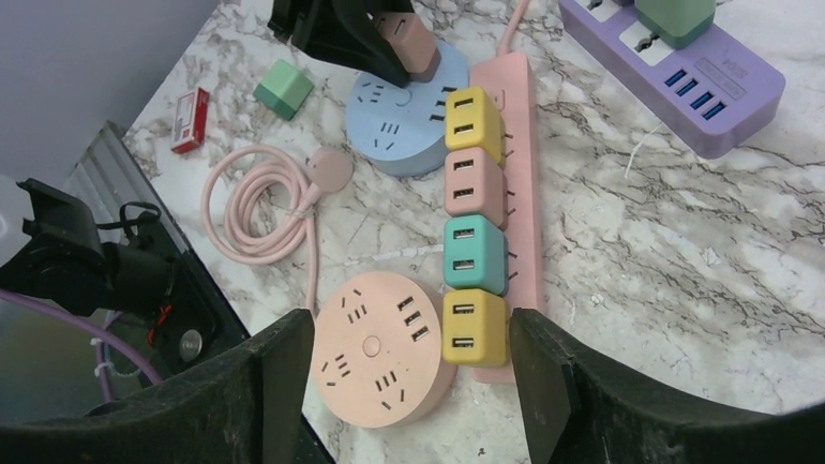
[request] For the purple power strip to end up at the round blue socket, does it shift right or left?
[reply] left
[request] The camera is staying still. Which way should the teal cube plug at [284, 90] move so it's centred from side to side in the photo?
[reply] right
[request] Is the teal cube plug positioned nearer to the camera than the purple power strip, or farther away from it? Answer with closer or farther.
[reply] farther
